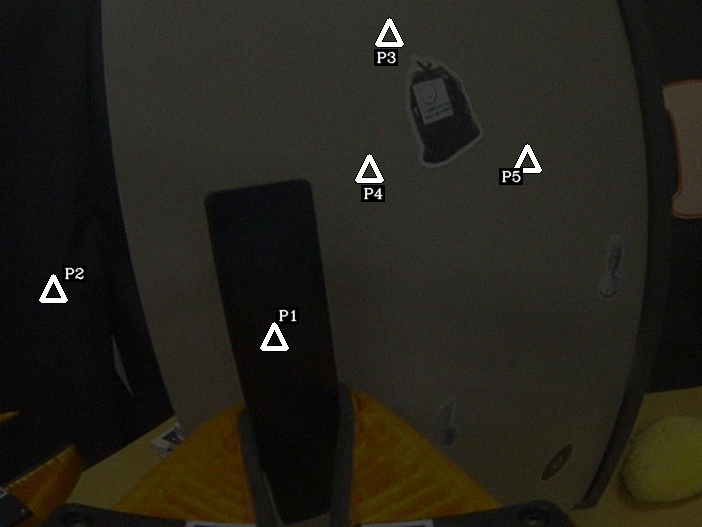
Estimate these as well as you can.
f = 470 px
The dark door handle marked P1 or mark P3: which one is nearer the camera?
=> The dark door handle marked P1.
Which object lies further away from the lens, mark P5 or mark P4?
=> Mark P5.
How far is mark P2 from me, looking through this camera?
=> 35.5 in.
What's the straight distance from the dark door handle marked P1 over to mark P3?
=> 5.6 in.
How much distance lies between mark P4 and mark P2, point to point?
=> 39.7 in.
